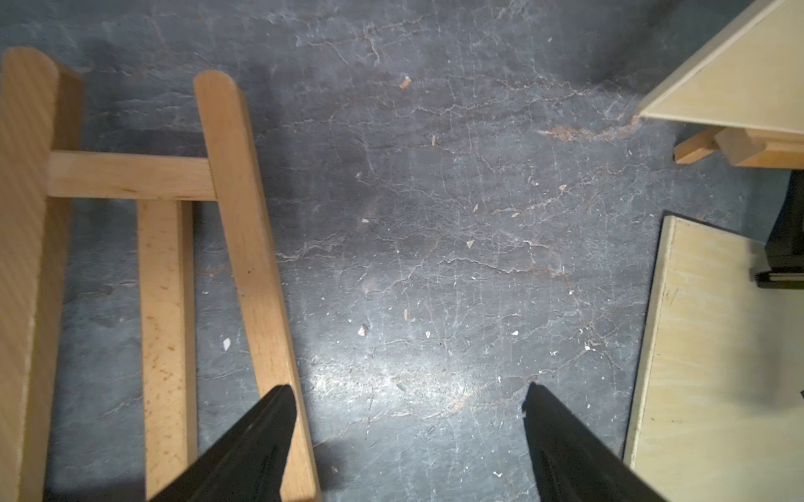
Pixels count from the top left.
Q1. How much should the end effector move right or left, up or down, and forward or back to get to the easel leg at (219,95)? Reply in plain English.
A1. Approximately 85 mm to the left, 87 mm up and 81 mm forward.

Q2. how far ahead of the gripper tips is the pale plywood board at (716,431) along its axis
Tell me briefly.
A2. Approximately 98 mm.

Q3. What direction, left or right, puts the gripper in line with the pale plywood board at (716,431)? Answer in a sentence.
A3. I'm going with right.

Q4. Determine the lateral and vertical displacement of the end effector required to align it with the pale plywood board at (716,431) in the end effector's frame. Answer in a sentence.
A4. In the gripper's frame, pointing the fingers straight at the pale plywood board at (716,431) calls for a shift of 292 mm to the right and 179 mm down.

